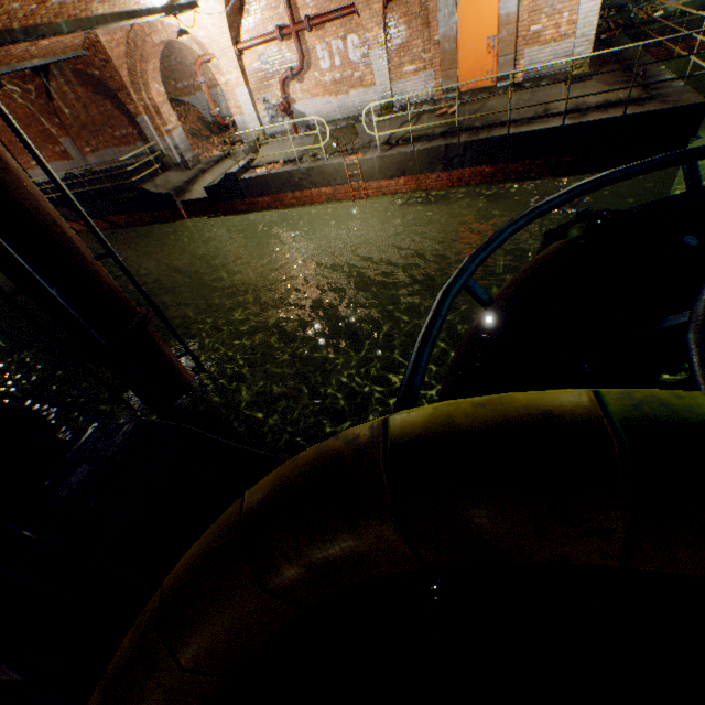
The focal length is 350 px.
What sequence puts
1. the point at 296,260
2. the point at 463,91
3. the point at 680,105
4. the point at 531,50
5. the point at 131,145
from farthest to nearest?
the point at 131,145
the point at 296,260
the point at 463,91
the point at 531,50
the point at 680,105

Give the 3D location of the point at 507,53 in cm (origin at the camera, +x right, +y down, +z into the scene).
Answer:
(425, -822, 969)

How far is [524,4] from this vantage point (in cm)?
890

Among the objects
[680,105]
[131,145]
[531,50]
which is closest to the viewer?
[680,105]

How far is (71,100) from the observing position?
1476 centimetres

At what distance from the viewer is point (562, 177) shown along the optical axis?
9.40m

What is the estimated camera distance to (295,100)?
12203mm

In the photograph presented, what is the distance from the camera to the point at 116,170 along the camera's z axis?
1652 cm

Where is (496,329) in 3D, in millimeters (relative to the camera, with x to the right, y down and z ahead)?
(756, -119, 1854)

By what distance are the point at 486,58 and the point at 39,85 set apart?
17.4m

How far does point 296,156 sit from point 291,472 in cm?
1236

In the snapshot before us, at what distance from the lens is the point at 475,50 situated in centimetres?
986

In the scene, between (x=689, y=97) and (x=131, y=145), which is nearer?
(x=689, y=97)

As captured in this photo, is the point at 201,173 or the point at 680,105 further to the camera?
the point at 201,173

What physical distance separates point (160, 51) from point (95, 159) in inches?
256

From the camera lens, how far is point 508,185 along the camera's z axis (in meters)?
9.83

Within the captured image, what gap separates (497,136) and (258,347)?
1043 centimetres

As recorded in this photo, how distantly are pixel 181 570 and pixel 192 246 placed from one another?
16.7 meters

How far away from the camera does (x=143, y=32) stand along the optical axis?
1198cm

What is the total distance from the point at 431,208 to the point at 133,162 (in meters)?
14.0

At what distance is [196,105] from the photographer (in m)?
18.5

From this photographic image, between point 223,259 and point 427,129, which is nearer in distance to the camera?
point 427,129

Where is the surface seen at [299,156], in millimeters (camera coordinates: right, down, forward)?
(-1852, -6778, 12219)
